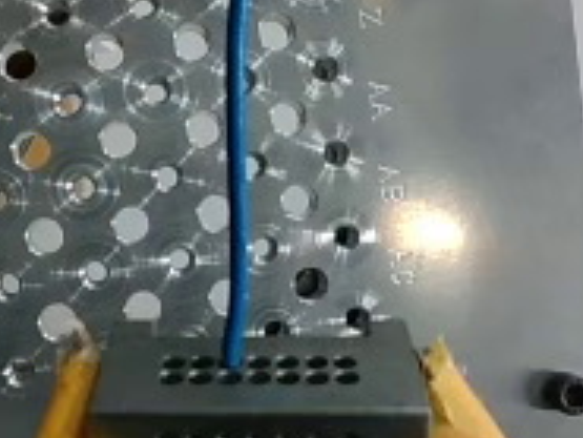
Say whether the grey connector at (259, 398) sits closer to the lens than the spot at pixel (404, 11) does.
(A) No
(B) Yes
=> (B) Yes
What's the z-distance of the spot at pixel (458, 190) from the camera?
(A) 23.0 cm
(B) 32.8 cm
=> (A) 23.0 cm
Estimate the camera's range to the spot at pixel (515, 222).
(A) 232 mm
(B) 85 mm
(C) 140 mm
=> (A) 232 mm
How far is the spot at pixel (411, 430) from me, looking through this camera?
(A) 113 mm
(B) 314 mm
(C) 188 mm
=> (A) 113 mm
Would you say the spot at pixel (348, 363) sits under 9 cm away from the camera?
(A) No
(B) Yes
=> (A) No
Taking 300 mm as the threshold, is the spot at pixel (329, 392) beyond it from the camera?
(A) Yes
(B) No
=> (B) No
